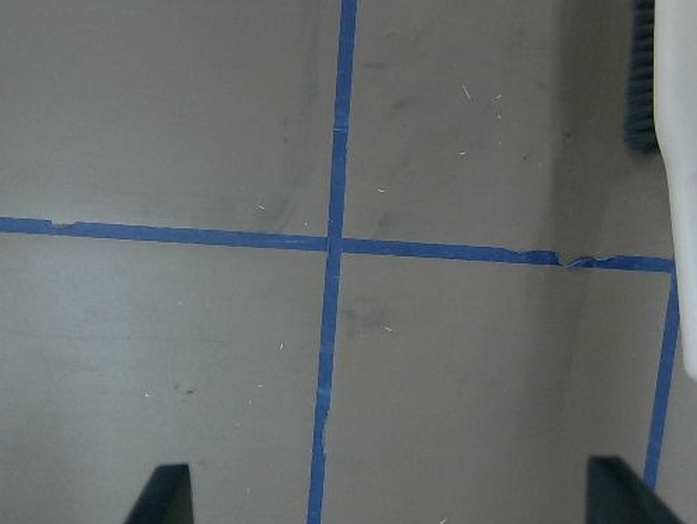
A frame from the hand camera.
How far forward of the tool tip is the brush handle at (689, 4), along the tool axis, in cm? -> 23.2 cm
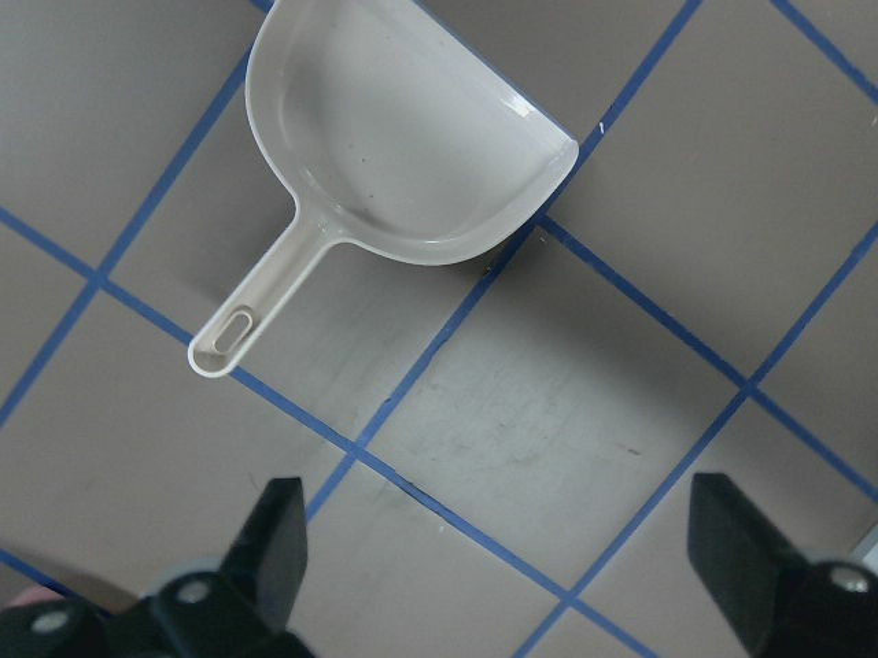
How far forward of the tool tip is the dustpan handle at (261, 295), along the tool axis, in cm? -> 26.5 cm
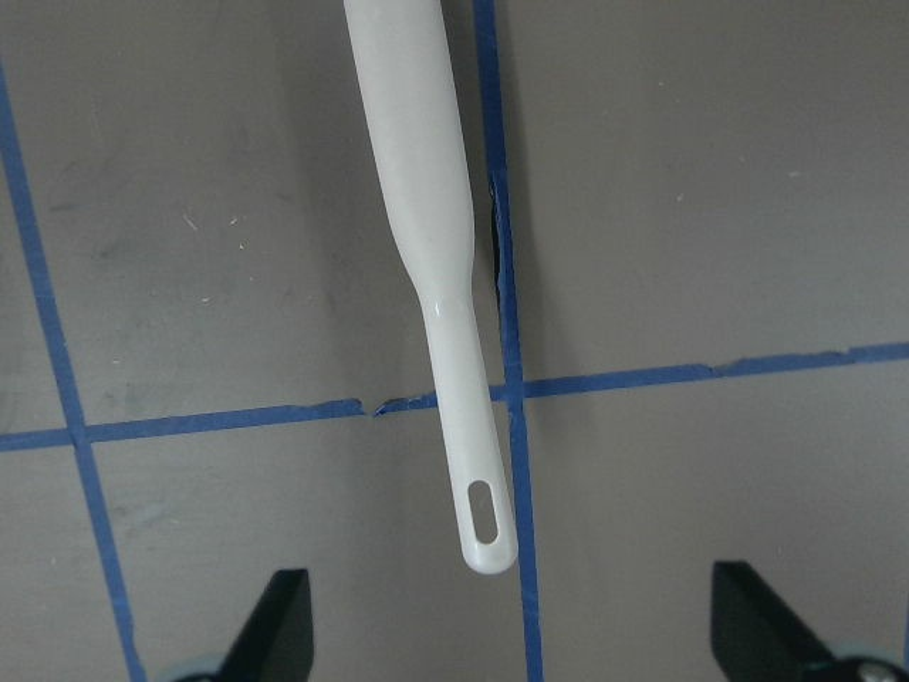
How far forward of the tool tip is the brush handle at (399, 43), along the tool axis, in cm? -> 12.6 cm
